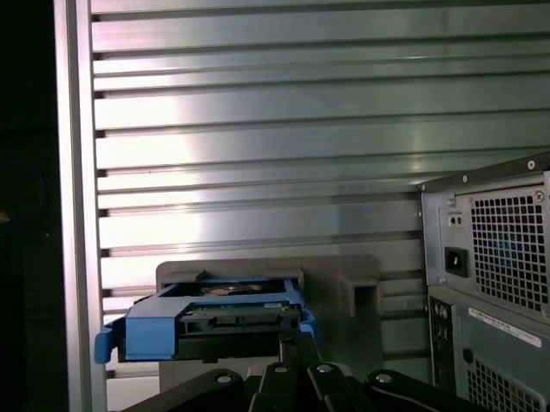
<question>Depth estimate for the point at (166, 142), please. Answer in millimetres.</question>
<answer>344 millimetres from the camera.</answer>
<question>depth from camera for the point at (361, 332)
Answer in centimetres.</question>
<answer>Roughly 33.4 centimetres from the viewpoint.</answer>
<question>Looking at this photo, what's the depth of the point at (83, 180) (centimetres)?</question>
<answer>Close to 34.1 centimetres.</answer>
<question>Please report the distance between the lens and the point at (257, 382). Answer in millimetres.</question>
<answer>Roughly 107 millimetres from the viewpoint.</answer>
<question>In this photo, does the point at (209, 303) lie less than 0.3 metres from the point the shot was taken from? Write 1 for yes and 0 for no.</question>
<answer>1</answer>
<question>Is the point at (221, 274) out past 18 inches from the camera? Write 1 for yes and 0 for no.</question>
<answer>0</answer>
